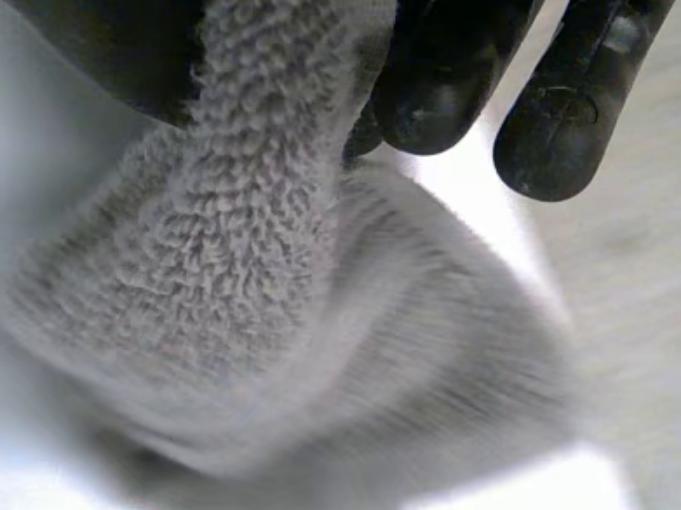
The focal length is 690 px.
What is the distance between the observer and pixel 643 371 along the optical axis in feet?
1.76

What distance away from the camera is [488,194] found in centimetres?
53.7

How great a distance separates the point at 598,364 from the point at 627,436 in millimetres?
58

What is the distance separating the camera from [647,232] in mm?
524

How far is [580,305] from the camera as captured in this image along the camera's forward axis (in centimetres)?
55.8

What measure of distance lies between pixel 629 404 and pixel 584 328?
67 mm

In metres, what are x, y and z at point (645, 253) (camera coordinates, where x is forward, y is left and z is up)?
(0.526, -0.233, 0.002)

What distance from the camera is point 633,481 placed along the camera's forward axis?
55.0 cm

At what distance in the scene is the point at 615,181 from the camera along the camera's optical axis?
532 millimetres

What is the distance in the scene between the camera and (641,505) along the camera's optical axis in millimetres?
549

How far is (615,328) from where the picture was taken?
0.55 m

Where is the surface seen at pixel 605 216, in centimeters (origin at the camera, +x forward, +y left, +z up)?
(54.0, -20.8, 3.0)

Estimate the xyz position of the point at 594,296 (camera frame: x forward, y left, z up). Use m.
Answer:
(0.551, -0.202, -0.033)

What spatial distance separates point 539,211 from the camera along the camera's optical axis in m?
0.57
